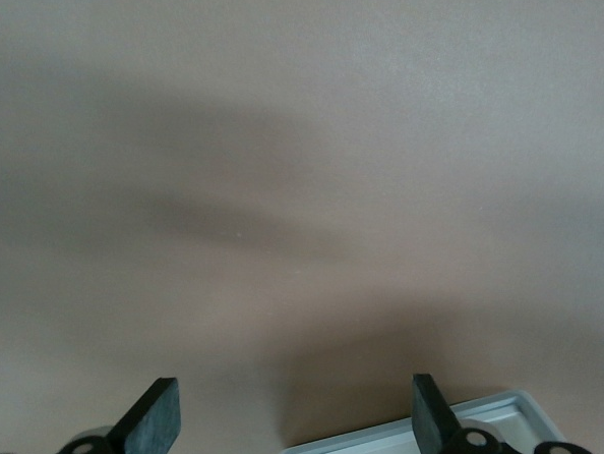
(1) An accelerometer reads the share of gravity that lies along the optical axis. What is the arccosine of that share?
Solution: about 20°
